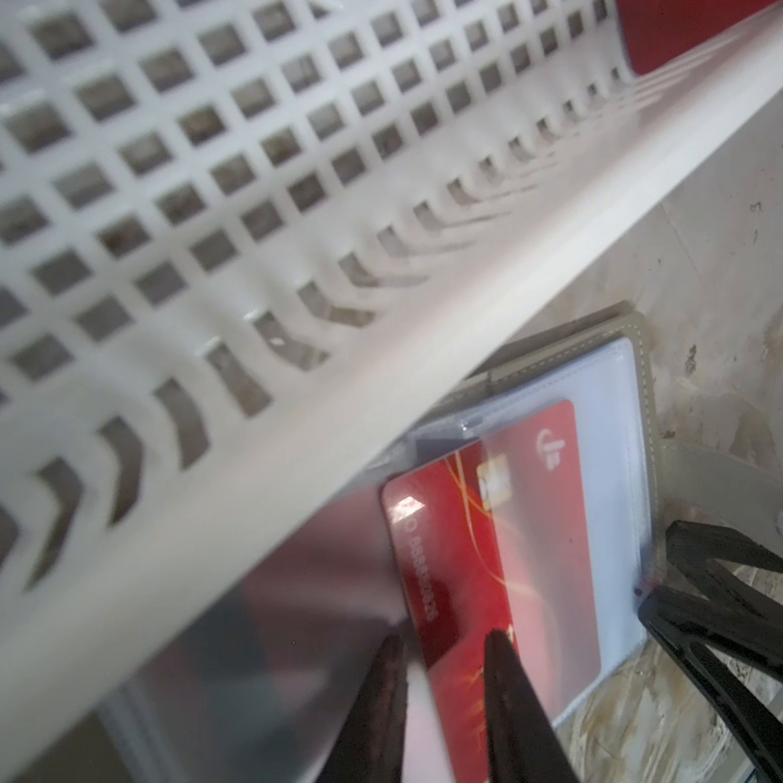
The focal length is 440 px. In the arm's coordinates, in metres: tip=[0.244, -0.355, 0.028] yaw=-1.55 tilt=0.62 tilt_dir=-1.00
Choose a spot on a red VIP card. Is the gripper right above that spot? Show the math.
Red VIP card: at (484, 515)
Where the gripper would land: (420, 627)
Offset right in the picture: about 0.018 m
Offset up in the picture: about 0.023 m
Picture right, in the arm's axes = (cos(yaw), sin(yaw)) = (cos(-1.55), sin(-1.55)) = (0.021, -1.000)
Picture up, in the arm's axes = (-sin(yaw), cos(yaw)) = (1.000, 0.021)
Move = offset right * picture right + offset up * picture up = 0.018 * (0.021, -1.000) + 0.023 * (1.000, 0.021) = (0.023, -0.018) m
Goal = tip + move = (0.244, -0.355) + (0.023, -0.018) = (0.267, -0.373) m
Distance to move = sqrt(0.023^2 + (-0.018)^2) = 0.029 m
Lined up (within 0.02 m)? 0.029 >= 0.02, so no
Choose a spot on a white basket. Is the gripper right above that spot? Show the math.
White basket: at (167, 275)
Where the gripper would land: (420, 627)
Offset right in the picture: about -0.044 m
Offset up in the picture: about 0.074 m
Picture right, in the arm's axes = (cos(yaw), sin(yaw)) = (cos(-1.55), sin(-1.55)) = (0.021, -1.000)
Picture up, in the arm's axes = (-sin(yaw), cos(yaw)) = (1.000, 0.021)
Move = offset right * picture right + offset up * picture up = -0.044 * (0.021, -1.000) + 0.074 * (1.000, 0.021) = (0.073, 0.046) m
Goal = tip + move = (0.244, -0.355) + (0.073, 0.046) = (0.317, -0.309) m
Distance to move = sqrt(0.073^2 + 0.046^2) = 0.086 m
Lined up (within 0.02 m)? 0.086 >= 0.02, so no
